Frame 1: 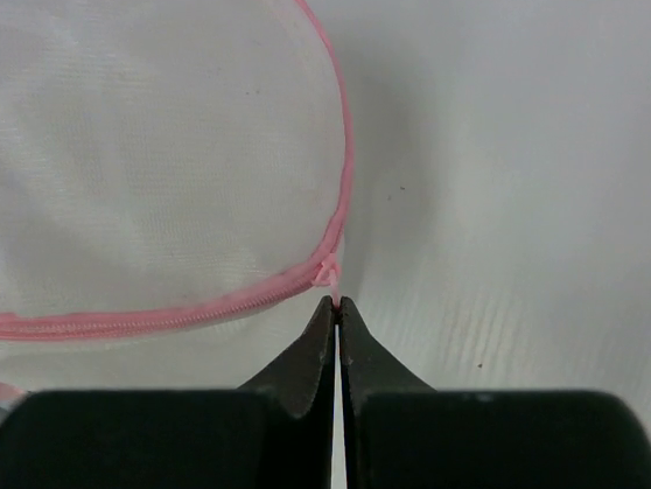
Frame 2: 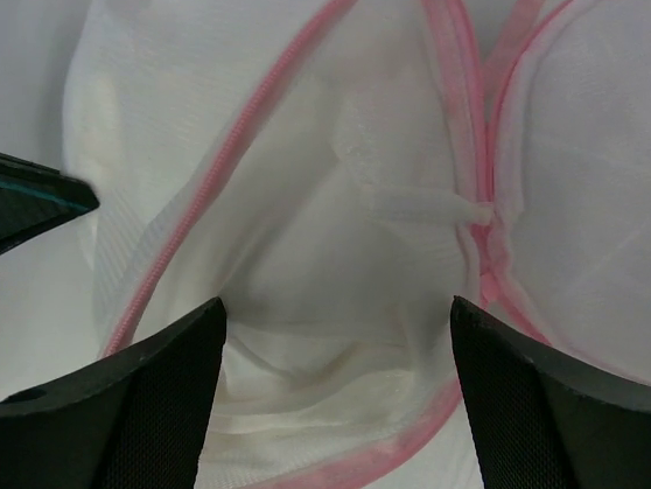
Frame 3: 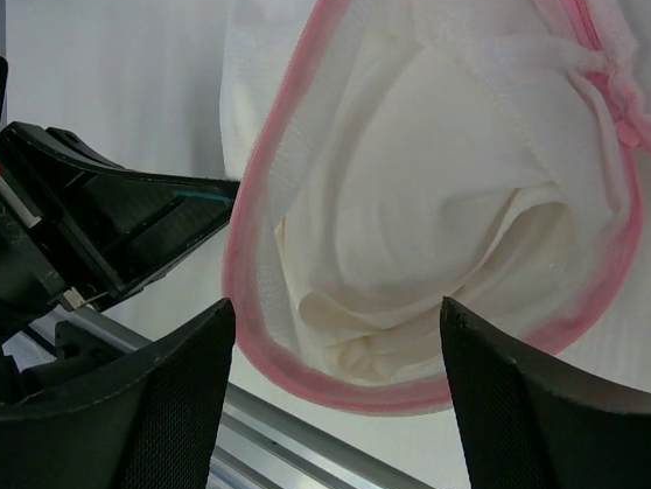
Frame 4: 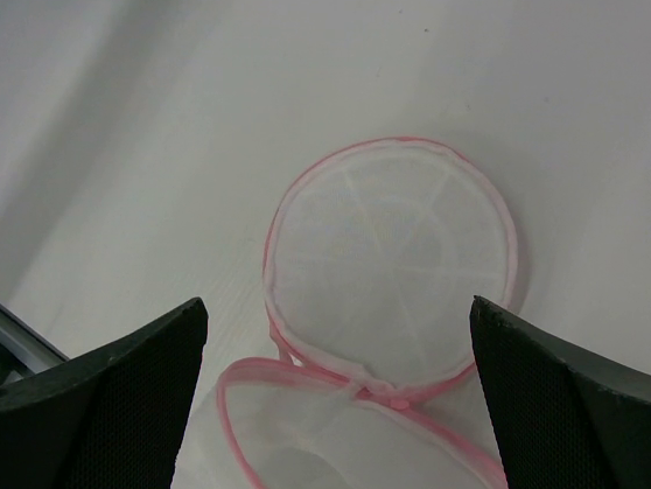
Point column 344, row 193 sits 31.0 centimeters from the camera.
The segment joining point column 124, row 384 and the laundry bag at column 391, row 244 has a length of 22.3 centimeters.
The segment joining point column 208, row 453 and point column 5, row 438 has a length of 18.2 centimeters.
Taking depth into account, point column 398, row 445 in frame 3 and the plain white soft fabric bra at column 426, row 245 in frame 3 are 12.0 centimeters apart.
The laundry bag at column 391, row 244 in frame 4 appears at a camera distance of 29.9 centimeters.
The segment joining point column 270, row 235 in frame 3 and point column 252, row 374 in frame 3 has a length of 16.7 centimeters.
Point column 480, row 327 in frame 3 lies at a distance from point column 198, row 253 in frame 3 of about 26.6 centimeters.
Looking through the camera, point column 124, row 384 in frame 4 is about 9.5 centimeters away.
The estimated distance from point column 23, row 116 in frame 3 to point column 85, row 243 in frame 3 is 40.8 centimeters.
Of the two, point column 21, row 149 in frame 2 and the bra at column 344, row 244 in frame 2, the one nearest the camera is the bra at column 344, row 244 in frame 2.
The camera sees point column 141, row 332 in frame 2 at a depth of 16.6 centimeters.
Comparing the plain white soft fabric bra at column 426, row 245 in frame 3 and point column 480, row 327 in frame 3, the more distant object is the plain white soft fabric bra at column 426, row 245 in frame 3.
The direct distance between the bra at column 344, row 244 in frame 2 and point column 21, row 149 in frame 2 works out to 22.5 centimeters.
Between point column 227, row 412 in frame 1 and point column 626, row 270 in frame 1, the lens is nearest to point column 227, row 412 in frame 1.
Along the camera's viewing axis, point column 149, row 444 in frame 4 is 10.6 centimeters out.
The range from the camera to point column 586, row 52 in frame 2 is 17.3 centimeters.
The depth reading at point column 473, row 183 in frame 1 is 22.9 centimeters.
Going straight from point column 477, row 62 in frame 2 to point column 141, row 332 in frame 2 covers 16.1 centimeters.
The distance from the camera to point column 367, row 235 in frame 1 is 23.8 centimeters.
